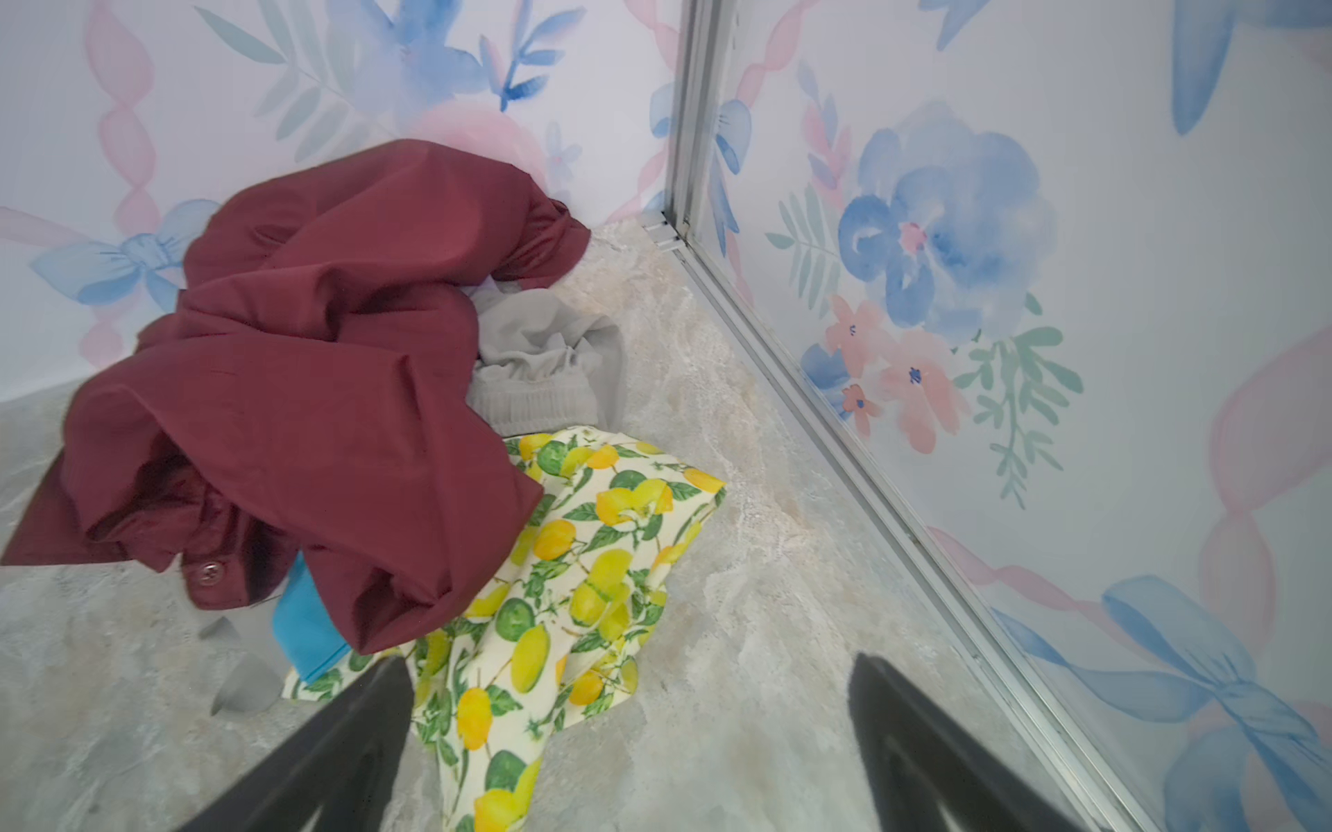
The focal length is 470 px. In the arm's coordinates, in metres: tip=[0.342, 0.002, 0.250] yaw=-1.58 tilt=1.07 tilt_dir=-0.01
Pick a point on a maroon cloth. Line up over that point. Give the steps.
Maroon cloth: at (284, 428)
Going straight down, the gripper lands at: (619, 731)
Offset right in the image ≈ -0.168 m
Offset up in the image ≈ 0.114 m
Image right, in the arm's axes = (cos(yaw), sin(yaw)) = (cos(-1.58), sin(-1.58)) = (-0.009, -1.000)
Image up, in the arm's axes = (-sin(yaw), cos(yaw)) = (1.000, -0.009)
Move = offset right × image right + offset up × image up = -0.168 × (-0.009, -1.000) + 0.114 × (1.000, -0.009) = (0.116, 0.167) m
Goal = tip + move = (0.342, 0.002) + (0.116, 0.167) = (0.458, 0.169) m
Length of the move = √(0.116² + 0.167²) = 0.203 m
Lined up to begin with (within 0.02 m)? 0.203 ≥ 0.02, so no
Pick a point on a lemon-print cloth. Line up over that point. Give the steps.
Lemon-print cloth: at (524, 665)
Going straight down, the gripper lands at: (619, 731)
Offset right in the image ≈ -0.042 m
Offset up in the image ≈ 0.019 m
Image right, in the arm's axes = (cos(yaw), sin(yaw)) = (cos(-1.58), sin(-1.58)) = (-0.009, -1.000)
Image up, in the arm's axes = (-sin(yaw), cos(yaw)) = (1.000, -0.009)
Move = offset right × image right + offset up × image up = -0.042 × (-0.009, -1.000) + 0.019 × (1.000, -0.009) = (0.019, 0.042) m
Goal = tip + move = (0.342, 0.002) + (0.019, 0.042) = (0.361, 0.044) m
Length of the move = √(0.019² + 0.042²) = 0.046 m
Lined up to begin with (within 0.02 m)? 0.046 ≥ 0.02, so no
